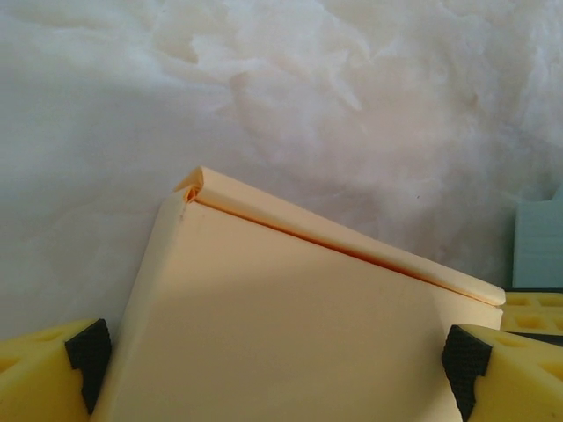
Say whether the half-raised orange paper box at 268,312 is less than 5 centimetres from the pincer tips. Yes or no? Yes
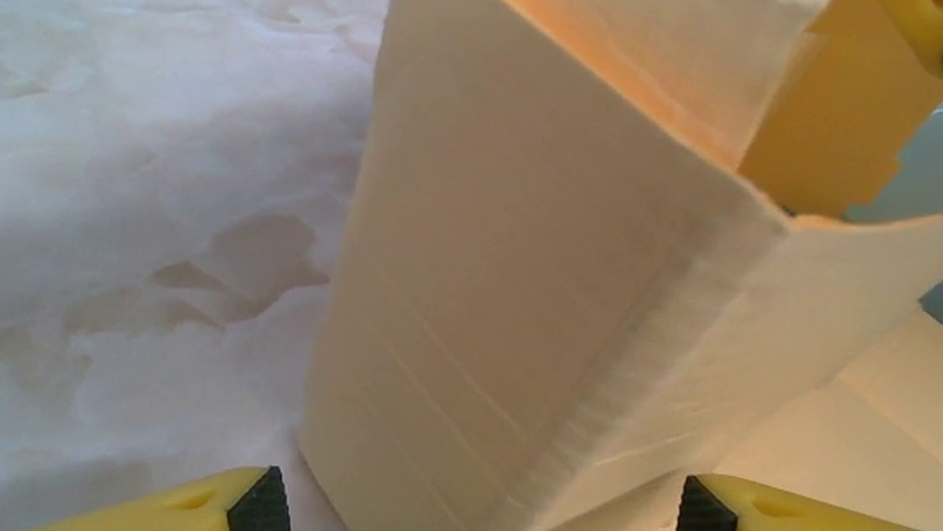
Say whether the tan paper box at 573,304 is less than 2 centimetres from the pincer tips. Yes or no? No
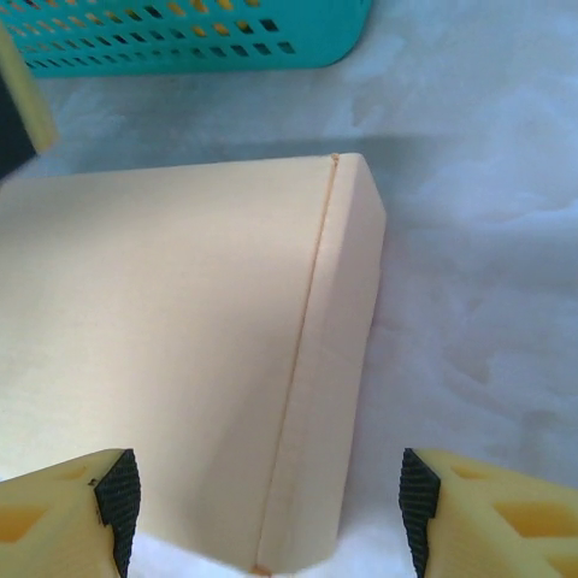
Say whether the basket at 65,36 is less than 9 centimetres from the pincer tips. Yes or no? No
